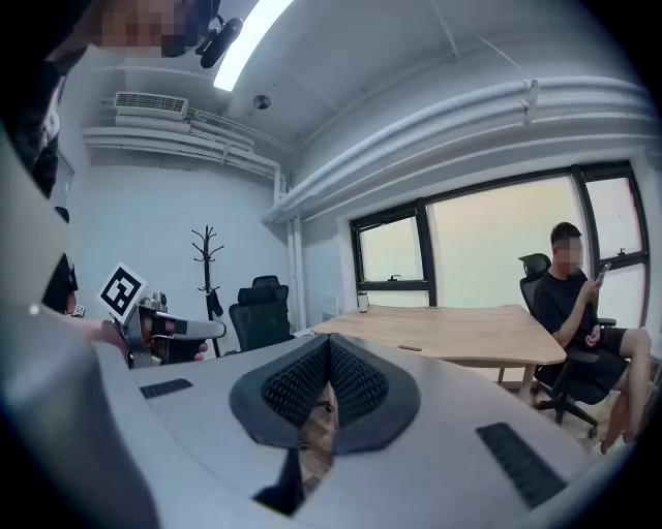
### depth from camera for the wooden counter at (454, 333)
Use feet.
2.2 feet.

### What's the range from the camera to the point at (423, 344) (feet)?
2.1 feet.

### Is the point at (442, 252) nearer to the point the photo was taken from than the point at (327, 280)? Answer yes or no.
Yes.

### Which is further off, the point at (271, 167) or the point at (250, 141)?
The point at (271, 167).

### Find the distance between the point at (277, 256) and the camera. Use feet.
7.6 feet.

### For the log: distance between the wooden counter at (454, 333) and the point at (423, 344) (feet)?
0.7 feet.

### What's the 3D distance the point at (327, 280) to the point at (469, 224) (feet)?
5.6 feet.

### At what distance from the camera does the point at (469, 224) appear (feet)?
3.9 feet.

